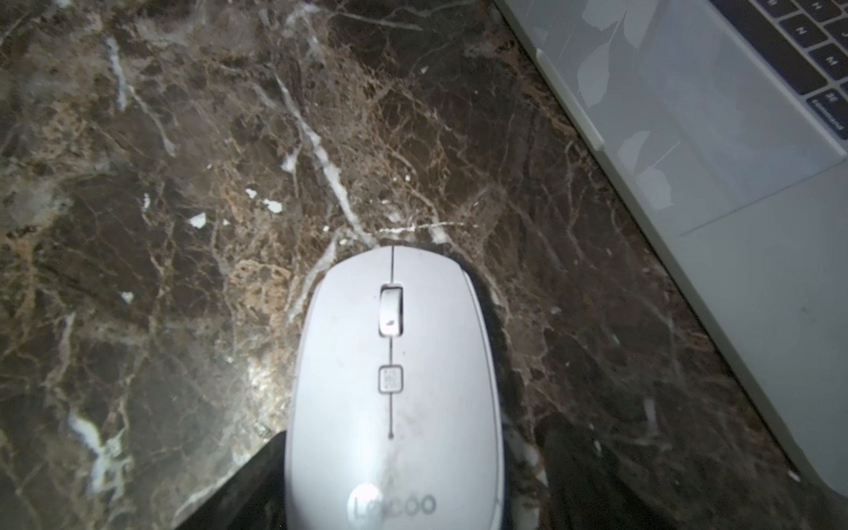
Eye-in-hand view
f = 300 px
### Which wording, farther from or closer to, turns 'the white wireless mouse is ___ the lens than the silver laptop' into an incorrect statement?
Farther from

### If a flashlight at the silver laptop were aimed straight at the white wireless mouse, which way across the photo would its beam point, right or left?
Left

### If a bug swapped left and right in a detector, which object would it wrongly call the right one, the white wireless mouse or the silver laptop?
The white wireless mouse

